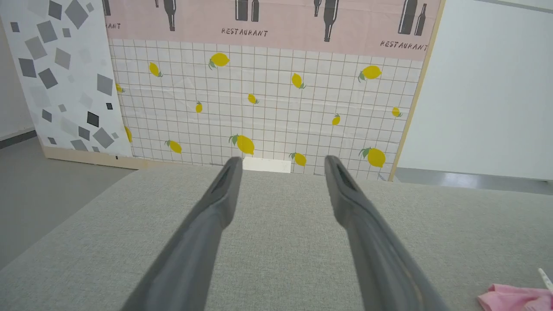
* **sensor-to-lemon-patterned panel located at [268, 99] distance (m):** 0.863
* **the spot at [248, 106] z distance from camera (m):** 0.882
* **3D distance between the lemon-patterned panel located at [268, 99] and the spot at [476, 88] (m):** 0.964
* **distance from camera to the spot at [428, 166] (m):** 1.106
